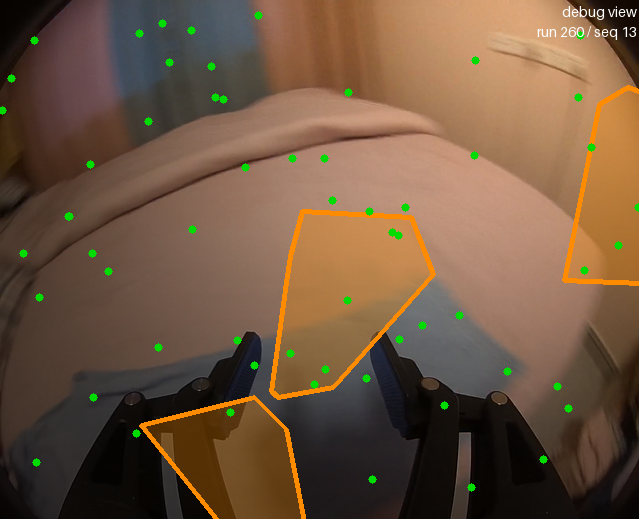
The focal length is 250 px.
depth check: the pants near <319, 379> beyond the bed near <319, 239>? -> no
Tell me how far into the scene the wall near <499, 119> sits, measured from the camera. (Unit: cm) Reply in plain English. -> The camera is 65.3 cm from the wall near <499, 119>.
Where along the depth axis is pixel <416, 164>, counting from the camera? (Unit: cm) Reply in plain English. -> That's 46.8 cm.
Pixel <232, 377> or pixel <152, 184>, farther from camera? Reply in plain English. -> Pixel <152, 184> is deeper.
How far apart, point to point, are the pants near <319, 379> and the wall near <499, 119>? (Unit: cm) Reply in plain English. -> Best guess: 113.6 cm.
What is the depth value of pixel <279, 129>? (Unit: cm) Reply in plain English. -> 55.9 cm or so.
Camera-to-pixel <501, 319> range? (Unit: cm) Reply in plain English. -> It's 20.6 cm away.
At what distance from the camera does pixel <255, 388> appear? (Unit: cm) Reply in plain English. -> It's about 18.5 cm away.
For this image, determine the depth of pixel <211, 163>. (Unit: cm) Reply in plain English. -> Somewhere near 53.6 cm.
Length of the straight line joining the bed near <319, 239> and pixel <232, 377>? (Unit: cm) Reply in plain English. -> I'd say 24.8 cm.
